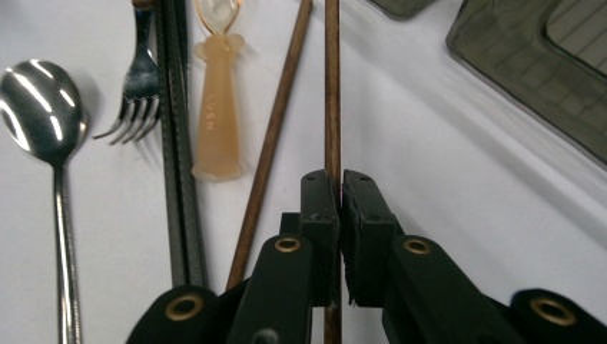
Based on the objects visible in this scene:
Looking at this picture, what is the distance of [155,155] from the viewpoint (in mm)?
148

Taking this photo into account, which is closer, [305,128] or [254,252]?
[254,252]

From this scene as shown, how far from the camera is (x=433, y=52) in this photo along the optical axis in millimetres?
163

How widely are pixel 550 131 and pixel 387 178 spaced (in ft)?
0.260

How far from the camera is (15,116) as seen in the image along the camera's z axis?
146mm

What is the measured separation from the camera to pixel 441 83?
6.08 inches

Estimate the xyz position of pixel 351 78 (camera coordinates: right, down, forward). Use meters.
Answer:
(0.025, -0.048, 0.159)

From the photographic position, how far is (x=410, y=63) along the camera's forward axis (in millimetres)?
160

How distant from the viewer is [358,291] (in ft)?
0.241

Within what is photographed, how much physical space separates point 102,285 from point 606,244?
20.0 centimetres

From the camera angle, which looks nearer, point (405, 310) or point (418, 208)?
point (405, 310)

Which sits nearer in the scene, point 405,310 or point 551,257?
point 405,310

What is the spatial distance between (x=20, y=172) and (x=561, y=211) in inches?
9.59

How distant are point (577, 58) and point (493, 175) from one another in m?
0.053

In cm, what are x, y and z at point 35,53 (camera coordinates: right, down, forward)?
(-15.7, -7.0, 18.2)

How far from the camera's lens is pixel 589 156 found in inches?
5.30

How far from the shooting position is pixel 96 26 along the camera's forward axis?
0.188 metres
